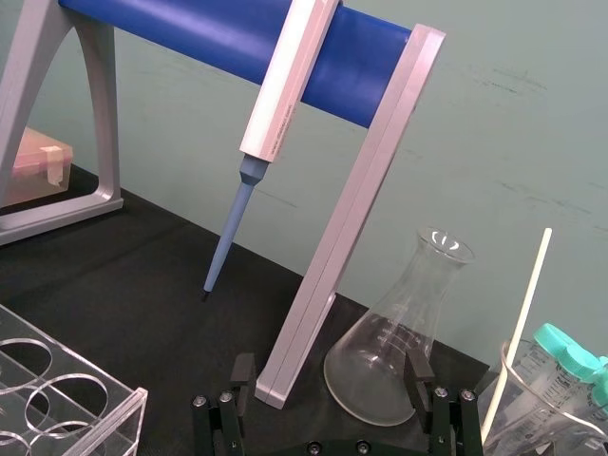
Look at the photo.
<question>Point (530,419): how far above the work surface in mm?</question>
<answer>72</answer>
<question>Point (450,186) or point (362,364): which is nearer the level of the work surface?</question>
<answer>point (362,364)</answer>
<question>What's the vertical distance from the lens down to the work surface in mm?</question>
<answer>234</answer>
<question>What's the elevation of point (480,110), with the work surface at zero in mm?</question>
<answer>240</answer>
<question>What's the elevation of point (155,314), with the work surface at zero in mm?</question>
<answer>0</answer>
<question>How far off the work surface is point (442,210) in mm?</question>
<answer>80</answer>
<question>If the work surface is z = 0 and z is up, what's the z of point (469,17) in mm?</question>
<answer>347</answer>
